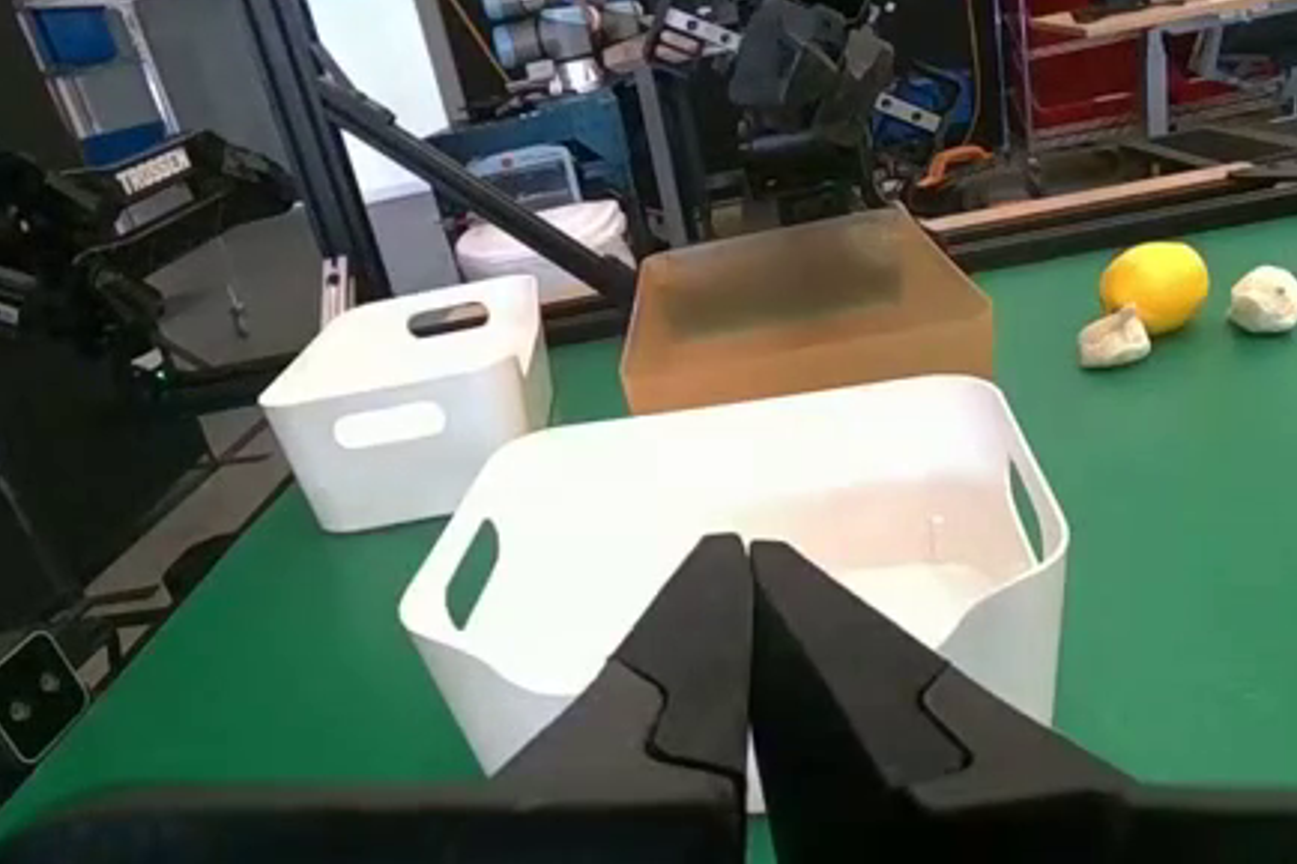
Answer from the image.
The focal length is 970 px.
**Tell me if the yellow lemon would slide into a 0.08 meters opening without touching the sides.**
Yes.

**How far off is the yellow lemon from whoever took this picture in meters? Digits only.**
0.54

